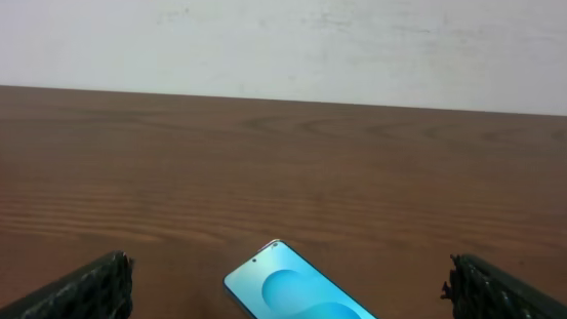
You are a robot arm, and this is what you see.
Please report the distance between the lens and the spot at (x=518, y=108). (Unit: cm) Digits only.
63.4

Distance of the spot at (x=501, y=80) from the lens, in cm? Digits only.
60.2

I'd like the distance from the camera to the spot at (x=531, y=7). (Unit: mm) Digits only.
534

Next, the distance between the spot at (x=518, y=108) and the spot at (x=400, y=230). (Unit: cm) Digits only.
47.3

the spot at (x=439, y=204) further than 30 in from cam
Nope.

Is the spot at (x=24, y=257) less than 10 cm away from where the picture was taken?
Nope.

